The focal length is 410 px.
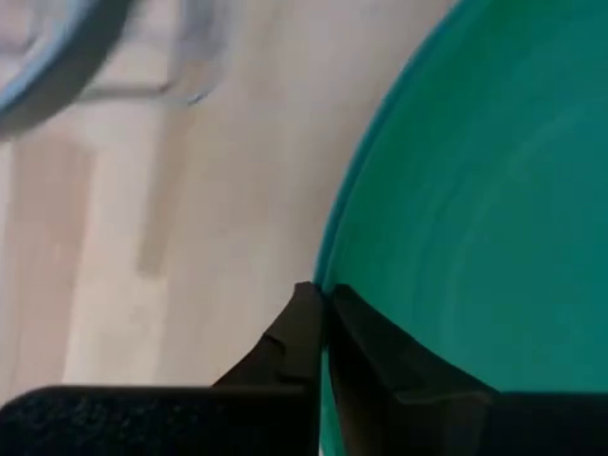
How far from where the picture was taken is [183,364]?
0.696 feet

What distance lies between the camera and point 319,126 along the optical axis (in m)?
0.184

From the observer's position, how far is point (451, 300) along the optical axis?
13.3 centimetres

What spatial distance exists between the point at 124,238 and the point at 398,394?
177mm

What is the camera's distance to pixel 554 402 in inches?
1.37

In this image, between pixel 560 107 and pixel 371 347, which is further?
pixel 560 107

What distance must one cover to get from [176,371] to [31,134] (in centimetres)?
14.1

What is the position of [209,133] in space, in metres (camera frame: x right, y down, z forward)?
(-0.044, -0.043, 0.186)

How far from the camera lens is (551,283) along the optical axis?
13.7 centimetres

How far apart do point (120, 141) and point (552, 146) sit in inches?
6.82

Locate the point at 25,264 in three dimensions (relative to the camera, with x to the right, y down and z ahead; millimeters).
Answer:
(-147, 19, 204)

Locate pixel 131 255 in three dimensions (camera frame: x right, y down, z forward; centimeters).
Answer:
(-8.8, 1.4, 20.0)

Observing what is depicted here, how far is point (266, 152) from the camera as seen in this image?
0.187 meters

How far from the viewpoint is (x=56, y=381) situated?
0.218m

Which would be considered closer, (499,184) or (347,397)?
(347,397)

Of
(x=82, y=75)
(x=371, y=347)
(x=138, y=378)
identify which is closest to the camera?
(x=371, y=347)

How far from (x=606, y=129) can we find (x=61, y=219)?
0.225 m

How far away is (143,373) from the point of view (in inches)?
8.44

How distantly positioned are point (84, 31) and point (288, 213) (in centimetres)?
12.5

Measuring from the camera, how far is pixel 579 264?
0.136m

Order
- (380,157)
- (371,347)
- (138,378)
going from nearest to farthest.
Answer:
(371,347), (380,157), (138,378)

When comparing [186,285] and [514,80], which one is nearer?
[514,80]

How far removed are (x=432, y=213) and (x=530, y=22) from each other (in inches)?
2.28
